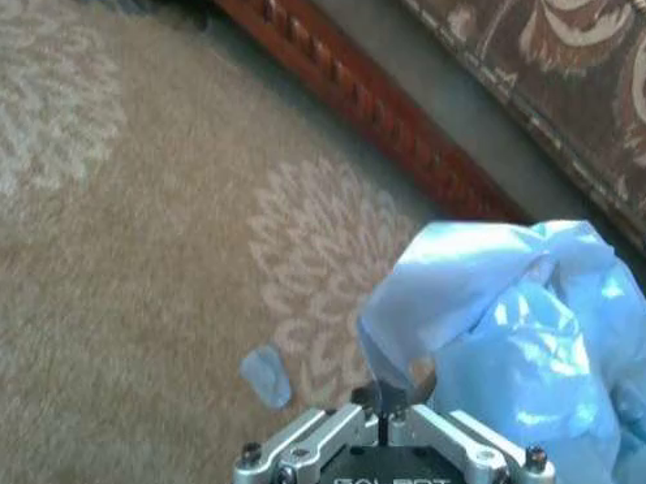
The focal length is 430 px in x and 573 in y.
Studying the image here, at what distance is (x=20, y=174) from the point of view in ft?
1.385

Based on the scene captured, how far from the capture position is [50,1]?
1.863 ft

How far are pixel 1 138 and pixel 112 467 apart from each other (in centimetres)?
26.8

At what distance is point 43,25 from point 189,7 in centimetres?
27.0

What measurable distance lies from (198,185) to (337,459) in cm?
45.0

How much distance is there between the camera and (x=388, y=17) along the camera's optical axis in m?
0.625

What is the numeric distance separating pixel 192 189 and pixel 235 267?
0.094m

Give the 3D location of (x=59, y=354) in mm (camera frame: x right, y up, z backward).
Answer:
(-213, -69, -359)

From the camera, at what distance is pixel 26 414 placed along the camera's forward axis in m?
0.326

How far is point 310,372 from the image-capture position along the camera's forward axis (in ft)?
1.612

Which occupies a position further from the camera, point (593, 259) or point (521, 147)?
point (521, 147)

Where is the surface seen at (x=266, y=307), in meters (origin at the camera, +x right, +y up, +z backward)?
(-0.066, -0.058, -0.504)

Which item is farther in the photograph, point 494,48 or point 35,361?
point 494,48

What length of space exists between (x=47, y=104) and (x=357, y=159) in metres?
0.487

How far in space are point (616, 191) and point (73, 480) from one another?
70.7cm

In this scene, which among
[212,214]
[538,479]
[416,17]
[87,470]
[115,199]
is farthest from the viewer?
[416,17]

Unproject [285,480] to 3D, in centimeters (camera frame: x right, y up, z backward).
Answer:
(-1.1, -5.3, -12.4)

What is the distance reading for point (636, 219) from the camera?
2.008ft

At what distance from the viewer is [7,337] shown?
346 mm

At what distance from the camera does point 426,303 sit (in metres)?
0.195

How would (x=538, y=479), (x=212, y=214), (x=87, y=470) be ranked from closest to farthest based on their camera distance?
(x=538, y=479) < (x=87, y=470) < (x=212, y=214)

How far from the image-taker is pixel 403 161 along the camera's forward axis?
0.708m

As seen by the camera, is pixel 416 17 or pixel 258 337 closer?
pixel 258 337
